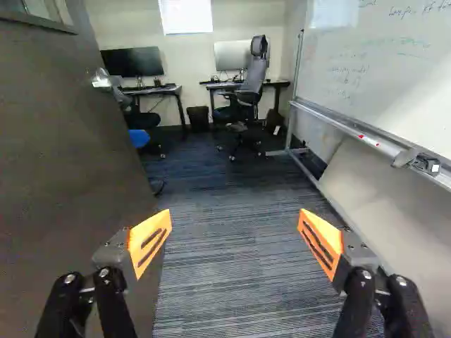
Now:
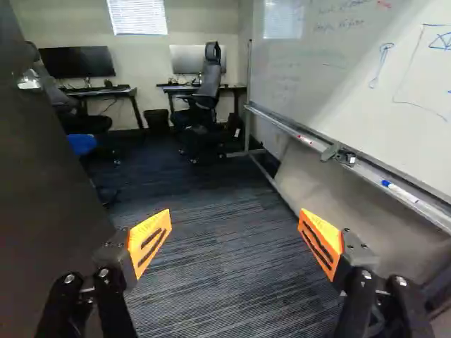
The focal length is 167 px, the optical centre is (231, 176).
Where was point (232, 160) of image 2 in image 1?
[272, 158]
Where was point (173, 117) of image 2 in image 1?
[213, 114]
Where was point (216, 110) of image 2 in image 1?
[258, 106]
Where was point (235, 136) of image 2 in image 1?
[274, 133]
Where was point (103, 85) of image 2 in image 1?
[153, 84]
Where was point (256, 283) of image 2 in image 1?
[298, 292]
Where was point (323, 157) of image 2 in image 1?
[397, 162]
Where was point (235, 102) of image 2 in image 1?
[276, 98]
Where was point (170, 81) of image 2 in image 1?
[213, 78]
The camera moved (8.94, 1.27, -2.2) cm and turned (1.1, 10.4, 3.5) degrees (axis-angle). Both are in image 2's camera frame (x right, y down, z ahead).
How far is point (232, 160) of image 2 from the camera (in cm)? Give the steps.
Match in image 1: (272, 158)
Lens distortion: small
With the camera's turn undone = (272, 158) rotated by (-1.1, -10.4, -3.5) degrees = (240, 160)
Parallax in x = 240 − 232 = 8 px, too small to triangulate
Depth ≈ 216.5 cm
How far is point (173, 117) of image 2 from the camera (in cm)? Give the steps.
Match in image 1: (213, 114)
Lens distortion: small
With the camera's turn undone = (213, 114) rotated by (-1.1, -10.4, -3.5) degrees = (178, 117)
Parallax in x = 178 − 173 = 5 px, too small to triangulate
Depth ≈ 196.6 cm
